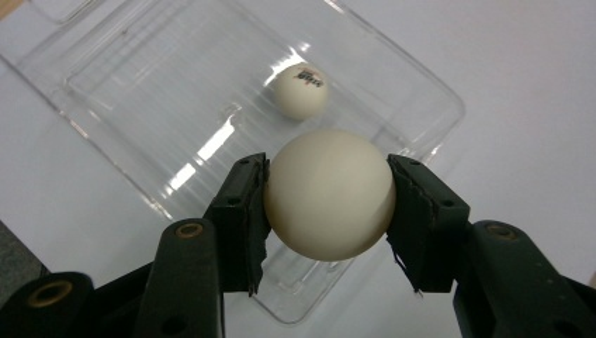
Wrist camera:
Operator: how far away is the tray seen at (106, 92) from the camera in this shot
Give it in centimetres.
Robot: 24.8 cm
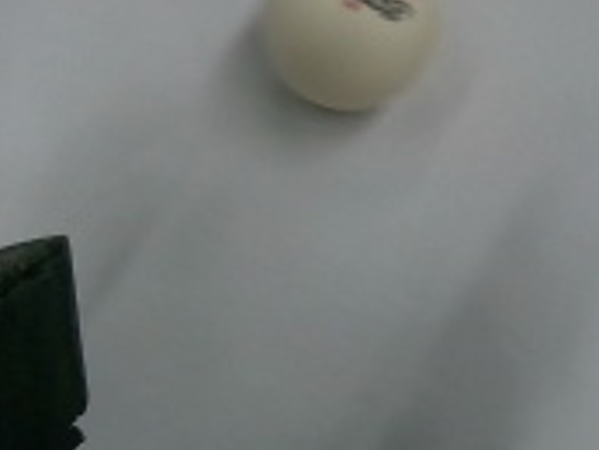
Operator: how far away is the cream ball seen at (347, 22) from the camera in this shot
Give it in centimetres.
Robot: 15.6 cm
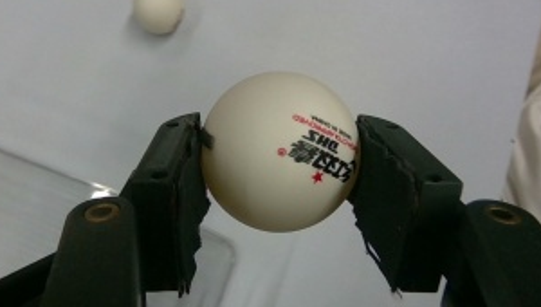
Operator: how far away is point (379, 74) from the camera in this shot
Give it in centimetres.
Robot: 32.0 cm
